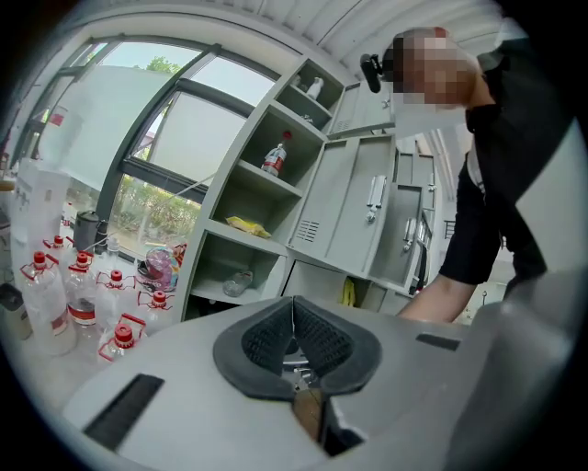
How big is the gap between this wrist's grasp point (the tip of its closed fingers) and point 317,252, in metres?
0.277

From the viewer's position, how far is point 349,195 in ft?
1.213

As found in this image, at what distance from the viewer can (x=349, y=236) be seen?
0.337 meters

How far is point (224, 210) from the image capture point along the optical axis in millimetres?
696

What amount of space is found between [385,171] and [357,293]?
0.715 metres

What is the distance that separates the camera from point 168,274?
64.6 cm

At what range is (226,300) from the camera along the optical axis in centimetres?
42.6

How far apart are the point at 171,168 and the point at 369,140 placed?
1.301 m

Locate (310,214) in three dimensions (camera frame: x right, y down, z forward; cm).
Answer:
(5.3, -5.8, 44.0)

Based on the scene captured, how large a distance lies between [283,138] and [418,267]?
2360 mm

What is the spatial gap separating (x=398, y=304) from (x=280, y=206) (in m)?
0.822

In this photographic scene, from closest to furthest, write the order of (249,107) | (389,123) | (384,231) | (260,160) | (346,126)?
(389,123), (346,126), (384,231), (260,160), (249,107)

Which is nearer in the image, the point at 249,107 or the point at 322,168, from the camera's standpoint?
the point at 322,168

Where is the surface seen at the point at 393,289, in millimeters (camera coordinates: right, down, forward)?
(545, 308, 628)

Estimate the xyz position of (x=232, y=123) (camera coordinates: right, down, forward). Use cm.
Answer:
(-53.3, -96.3, 97.8)

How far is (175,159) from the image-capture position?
2.699ft

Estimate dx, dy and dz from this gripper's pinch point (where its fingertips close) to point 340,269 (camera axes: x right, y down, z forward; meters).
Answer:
(0.194, 0.107, 0.460)

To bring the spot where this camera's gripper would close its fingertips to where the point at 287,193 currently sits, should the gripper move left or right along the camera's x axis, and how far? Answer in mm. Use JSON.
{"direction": "left", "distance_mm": 34}

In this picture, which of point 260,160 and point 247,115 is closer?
point 260,160

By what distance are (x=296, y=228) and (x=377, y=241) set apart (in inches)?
9.80

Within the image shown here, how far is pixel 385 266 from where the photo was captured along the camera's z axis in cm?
48.1

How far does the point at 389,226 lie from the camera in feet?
1.684

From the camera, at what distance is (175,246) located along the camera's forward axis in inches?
28.74

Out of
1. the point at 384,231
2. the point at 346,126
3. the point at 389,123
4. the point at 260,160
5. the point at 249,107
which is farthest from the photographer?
the point at 249,107

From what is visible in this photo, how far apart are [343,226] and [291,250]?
0.613 ft

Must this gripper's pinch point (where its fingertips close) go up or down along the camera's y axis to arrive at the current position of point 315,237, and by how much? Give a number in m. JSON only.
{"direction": "up", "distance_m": 0.039}

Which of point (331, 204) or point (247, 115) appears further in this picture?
point (247, 115)
